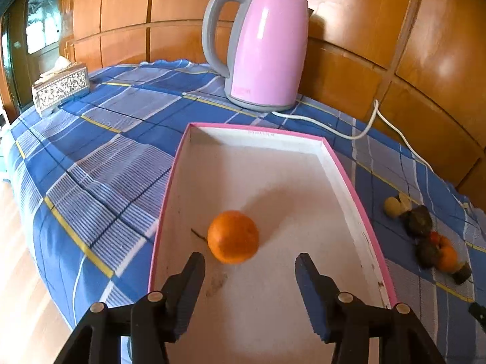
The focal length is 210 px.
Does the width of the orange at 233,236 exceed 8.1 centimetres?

no

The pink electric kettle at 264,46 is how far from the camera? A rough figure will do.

26 centimetres

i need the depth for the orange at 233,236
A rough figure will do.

14 centimetres

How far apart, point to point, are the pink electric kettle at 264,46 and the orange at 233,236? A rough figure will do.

30 centimetres

